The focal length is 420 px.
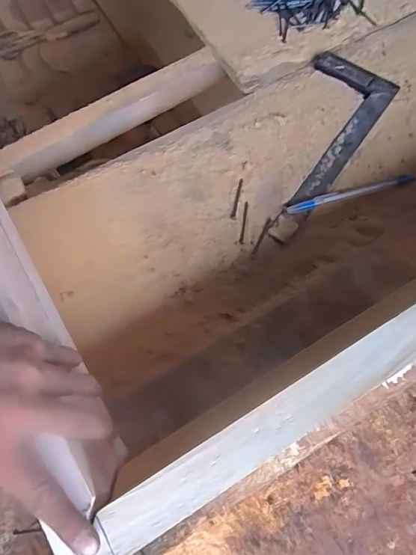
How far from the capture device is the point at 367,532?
1063mm

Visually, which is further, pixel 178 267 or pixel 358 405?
pixel 178 267

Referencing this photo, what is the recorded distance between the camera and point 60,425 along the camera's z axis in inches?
10.06

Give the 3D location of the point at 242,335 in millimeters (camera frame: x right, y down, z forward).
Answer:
(31, 52, 377)

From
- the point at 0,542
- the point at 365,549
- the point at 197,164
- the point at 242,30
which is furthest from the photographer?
the point at 365,549

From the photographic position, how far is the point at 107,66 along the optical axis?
0.972 meters

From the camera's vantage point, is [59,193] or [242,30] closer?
[59,193]

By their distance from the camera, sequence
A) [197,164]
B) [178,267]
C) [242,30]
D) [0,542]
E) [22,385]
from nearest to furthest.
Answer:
1. [22,385]
2. [0,542]
3. [178,267]
4. [197,164]
5. [242,30]

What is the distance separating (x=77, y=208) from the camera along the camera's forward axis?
452mm

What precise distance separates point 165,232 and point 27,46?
81.0cm

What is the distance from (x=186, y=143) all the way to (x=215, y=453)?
0.346 metres

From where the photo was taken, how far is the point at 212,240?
44.1cm

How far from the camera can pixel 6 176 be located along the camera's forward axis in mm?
488

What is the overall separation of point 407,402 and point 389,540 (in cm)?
35.2

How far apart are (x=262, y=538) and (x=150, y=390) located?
0.910 m

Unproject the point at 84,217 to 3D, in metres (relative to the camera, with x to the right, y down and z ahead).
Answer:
(-0.132, -0.065, 0.448)

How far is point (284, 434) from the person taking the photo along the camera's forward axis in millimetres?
267

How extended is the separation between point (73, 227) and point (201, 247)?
13.8 cm

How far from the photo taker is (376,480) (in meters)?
1.100

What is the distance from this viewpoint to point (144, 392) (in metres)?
0.367

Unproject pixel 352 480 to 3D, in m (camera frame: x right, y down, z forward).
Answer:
(0.381, 0.534, 1.095)

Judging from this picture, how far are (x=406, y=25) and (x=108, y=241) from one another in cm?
48.9

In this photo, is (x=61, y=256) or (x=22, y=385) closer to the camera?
(x=22, y=385)
